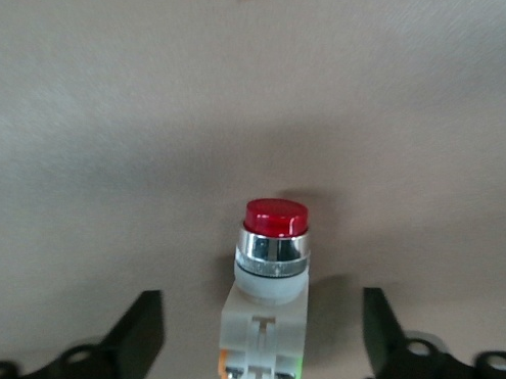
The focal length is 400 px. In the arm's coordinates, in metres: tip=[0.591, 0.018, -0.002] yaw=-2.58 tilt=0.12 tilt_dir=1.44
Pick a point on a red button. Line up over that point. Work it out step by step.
Red button: at (269, 298)
Going straight down, the gripper lands at: (264, 303)
Error right in the image ≈ 0.005 m
Error up in the image ≈ 0.014 m
Image right, in the arm's axes = (cos(yaw), sin(yaw)) = (cos(-2.58), sin(-2.58)) = (-0.846, -0.533)
Image up, in the arm's axes = (-sin(yaw), cos(yaw)) = (0.533, -0.846)
Move = error right * image right + error up * image up = 0.005 * (-0.846, -0.533) + 0.014 * (0.533, -0.846) = (0.003, -0.015) m
New position = tip + move = (0.591, 0.018) + (0.003, -0.015) = (0.594, 0.003) m
Length of the move = sqrt(0.003^2 + (-0.015)^2) = 0.015 m
Already lined up (within 0.02 m)? 0.015 < 0.02, so yes
